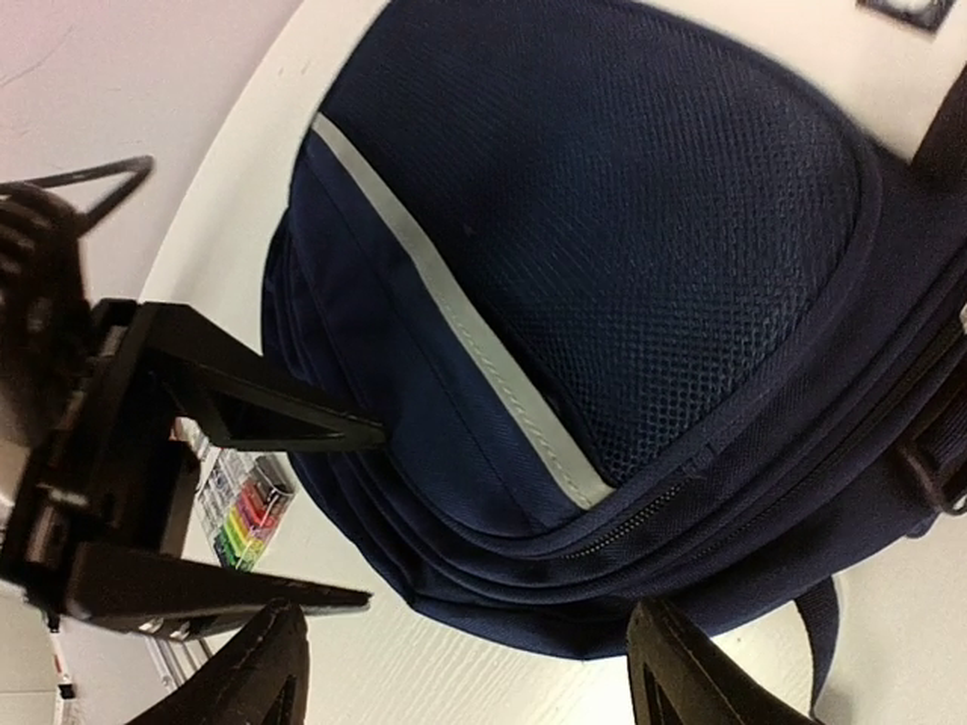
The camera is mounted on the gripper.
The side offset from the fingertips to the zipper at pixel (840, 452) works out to 3.7in to the right.
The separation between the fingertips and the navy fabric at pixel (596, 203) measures 4.1in.
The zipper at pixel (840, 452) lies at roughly 4.4in from the camera.
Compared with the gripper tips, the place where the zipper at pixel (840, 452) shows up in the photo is higher.
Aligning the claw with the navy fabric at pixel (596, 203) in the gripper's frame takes 1.2in to the right and 2.7in up.
